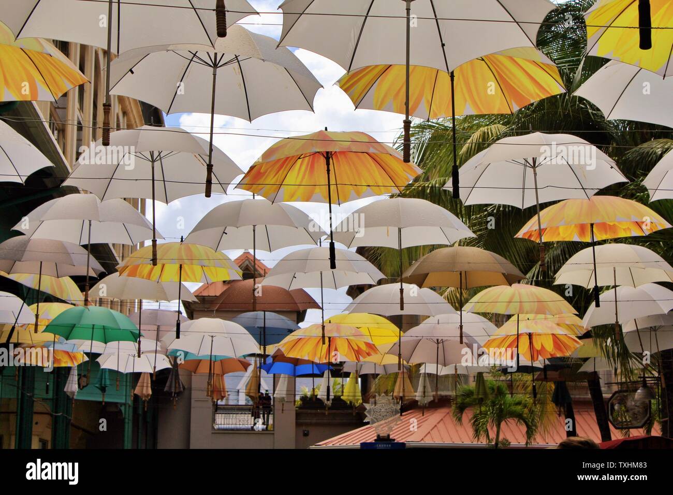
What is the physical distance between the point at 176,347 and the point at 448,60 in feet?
36.9

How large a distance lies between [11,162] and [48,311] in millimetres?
5777

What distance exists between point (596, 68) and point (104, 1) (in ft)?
40.3

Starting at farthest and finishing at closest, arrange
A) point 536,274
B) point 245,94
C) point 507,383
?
point 507,383 > point 536,274 > point 245,94

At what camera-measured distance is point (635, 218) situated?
1183 centimetres

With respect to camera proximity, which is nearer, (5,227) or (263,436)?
(5,227)

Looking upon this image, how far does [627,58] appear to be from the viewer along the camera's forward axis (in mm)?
8977

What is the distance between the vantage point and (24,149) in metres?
12.0

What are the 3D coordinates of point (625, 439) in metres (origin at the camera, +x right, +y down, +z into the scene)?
(3.01, 1.99, 8.30)

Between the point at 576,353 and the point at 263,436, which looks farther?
the point at 263,436

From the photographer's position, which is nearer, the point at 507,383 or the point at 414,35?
the point at 414,35

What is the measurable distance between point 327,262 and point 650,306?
6264mm

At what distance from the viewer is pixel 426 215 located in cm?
1379

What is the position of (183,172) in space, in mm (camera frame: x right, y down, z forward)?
(-2640, -1291, 13789)

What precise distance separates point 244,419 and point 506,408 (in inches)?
788

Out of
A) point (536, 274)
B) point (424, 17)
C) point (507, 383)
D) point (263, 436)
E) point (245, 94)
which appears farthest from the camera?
point (263, 436)

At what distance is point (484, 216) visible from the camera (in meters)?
19.8

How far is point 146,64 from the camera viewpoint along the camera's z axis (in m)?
11.6

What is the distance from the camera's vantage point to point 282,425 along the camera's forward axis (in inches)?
1507

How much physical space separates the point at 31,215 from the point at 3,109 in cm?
242

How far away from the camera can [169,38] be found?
8.61 m

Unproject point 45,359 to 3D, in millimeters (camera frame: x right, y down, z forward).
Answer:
(-6924, 2670, 19031)

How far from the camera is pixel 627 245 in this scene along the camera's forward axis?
1392 cm
